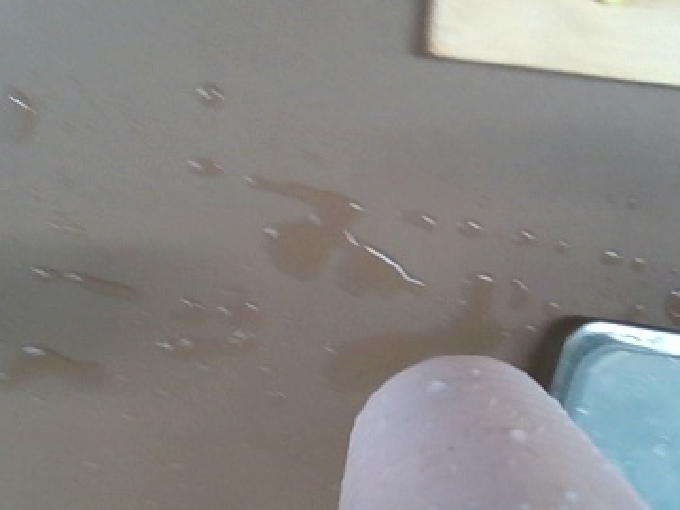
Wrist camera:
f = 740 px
(1) Which is closer to the camera if you compare pixel <50, 431> and pixel <402, 461>?
Solution: Pixel <402, 461>.
(2) Pixel <493, 228>: more than 300 mm from the lens or not? Write 1 for yes and 0 for no.
Solution: 1
(3) Compute the depth of pixel <389, 175> in camera coordinates.
Solution: Approx. 404 mm.
(4) Find the distance between pixel <644, 101> and the camera.
Solution: Approx. 403 mm.
(5) How far do you reckon pixel <644, 101> is from pixel <389, 175>?
Solution: Approx. 147 mm.
